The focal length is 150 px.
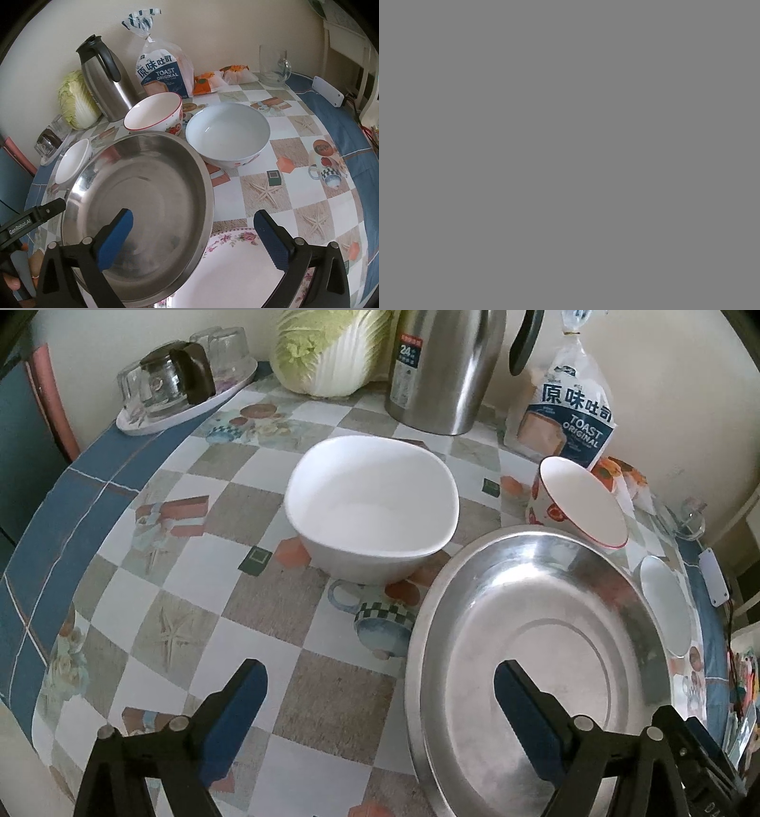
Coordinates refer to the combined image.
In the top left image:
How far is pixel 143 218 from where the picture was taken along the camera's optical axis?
167 mm

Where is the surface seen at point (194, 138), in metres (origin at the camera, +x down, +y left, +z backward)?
(-0.039, -0.004, -0.200)

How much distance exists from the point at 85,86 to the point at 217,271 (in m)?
0.545

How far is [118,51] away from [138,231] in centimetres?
52.5

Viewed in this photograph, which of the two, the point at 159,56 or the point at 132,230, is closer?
the point at 132,230

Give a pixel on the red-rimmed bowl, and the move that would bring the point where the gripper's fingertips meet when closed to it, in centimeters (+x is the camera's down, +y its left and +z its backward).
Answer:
(153,114), offset (-14.8, 8.1, -15.6)

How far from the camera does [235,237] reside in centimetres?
13.7

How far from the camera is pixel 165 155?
0.197 m

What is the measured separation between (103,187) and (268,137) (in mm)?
254

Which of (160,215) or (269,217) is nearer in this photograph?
(269,217)

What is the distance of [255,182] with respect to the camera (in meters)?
0.188

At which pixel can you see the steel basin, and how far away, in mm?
[142, 199], 183 mm

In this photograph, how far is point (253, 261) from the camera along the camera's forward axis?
127mm

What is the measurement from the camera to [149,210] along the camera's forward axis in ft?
0.563

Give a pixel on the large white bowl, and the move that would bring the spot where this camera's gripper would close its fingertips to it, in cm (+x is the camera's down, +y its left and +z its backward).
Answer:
(227, 132), offset (-8.9, -5.4, -8.7)

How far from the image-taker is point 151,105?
27.8cm

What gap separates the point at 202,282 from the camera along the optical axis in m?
0.126

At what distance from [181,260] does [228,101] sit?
12.61 inches

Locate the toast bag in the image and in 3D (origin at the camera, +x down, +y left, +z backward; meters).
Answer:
(160, 70), at (-0.223, 0.072, -0.281)

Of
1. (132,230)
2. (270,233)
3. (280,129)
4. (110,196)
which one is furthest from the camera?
(280,129)

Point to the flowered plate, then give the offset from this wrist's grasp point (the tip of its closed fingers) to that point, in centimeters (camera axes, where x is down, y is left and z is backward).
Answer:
[232, 267], offset (7.6, -4.4, 0.0)

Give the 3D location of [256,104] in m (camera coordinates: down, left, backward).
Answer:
(-0.139, -0.145, -0.281)
